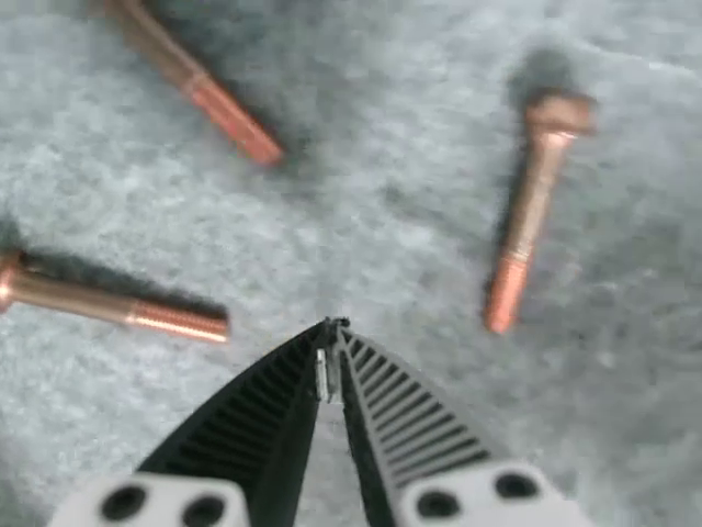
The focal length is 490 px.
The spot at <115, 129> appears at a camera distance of 13.5 centimeters.
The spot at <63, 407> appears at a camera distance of 16.8 centimeters.
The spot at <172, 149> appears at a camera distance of 13.8 centimeters.
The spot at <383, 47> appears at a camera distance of 13.0 centimeters.
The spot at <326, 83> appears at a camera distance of 13.3 centimeters.
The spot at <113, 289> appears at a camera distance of 15.3 centimeters.
